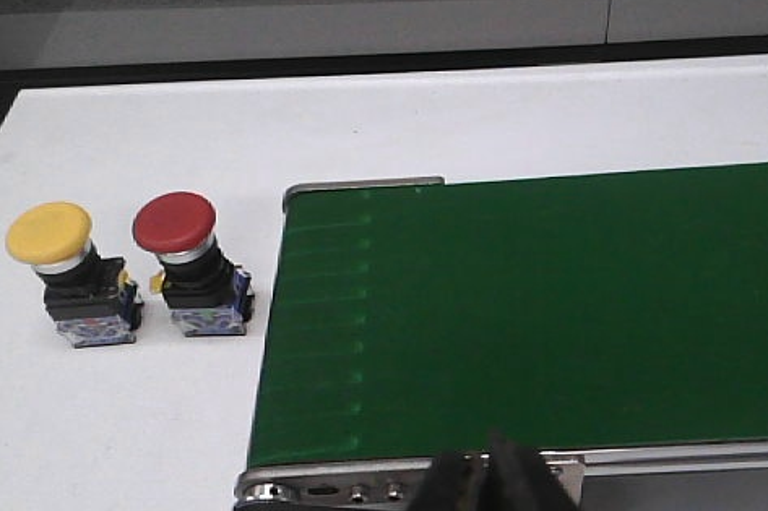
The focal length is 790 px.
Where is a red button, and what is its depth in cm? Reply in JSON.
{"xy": [176, 221], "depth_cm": 37.6}
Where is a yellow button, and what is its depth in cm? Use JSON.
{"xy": [49, 234], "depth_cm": 37.4}
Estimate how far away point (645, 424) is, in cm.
30.6
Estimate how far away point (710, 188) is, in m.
0.382
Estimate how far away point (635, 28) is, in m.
0.551
